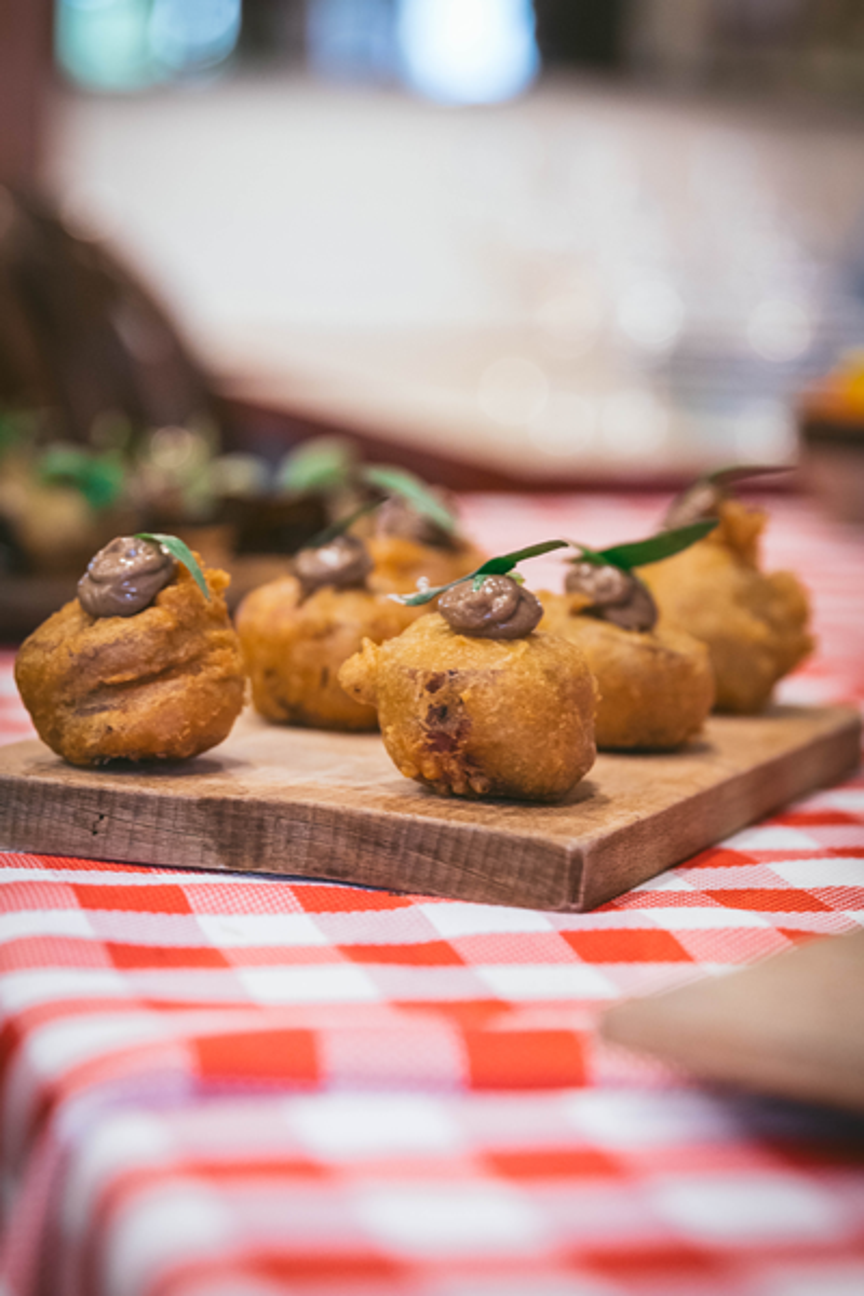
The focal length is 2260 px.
Question: Compute the depth of the fried fritter @ column 480, row 709 in camera coordinates.
Answer: 469 millimeters

Question: Find the distance between the green herb garnish @ column 482, row 571 and the camera.
Answer: 486 millimeters

Question: Please verify whether the lens is less than 950 millimeters from the dark meat topping @ column 491, row 610. Return a boolean.
Answer: true

Question: camera to the spot at pixel column 517, row 1111 longer than camera to the spot at pixel column 465, row 884? Return a boolean.
Answer: false

Question: The spot at pixel column 72, row 979 is how far from the camera?
Answer: 406 millimeters

